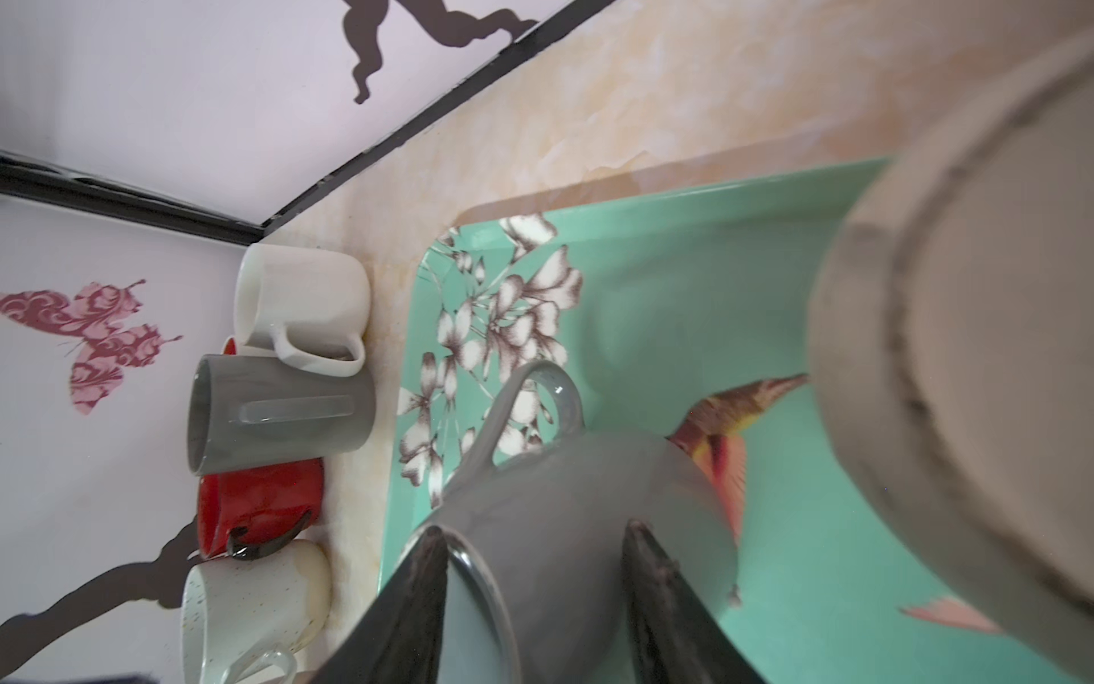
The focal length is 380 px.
(1) if the fingers only open to 33 mm, is the dark grey mug @ 271,414 narrow enough for them?
Solution: no
(2) The handle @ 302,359 is fixed. To meet it, should the tray @ 674,279 go farther from the camera or closer to the camera? Reply with one of those two words.
Solution: farther
(3) In the picture, would the red mug @ 256,504 be moved right or left to get to the tray @ 674,279?
Solution: right
(4) Is the handle positioned on the right or on the left of the tray @ 674,279, as seen in the image?
Solution: left
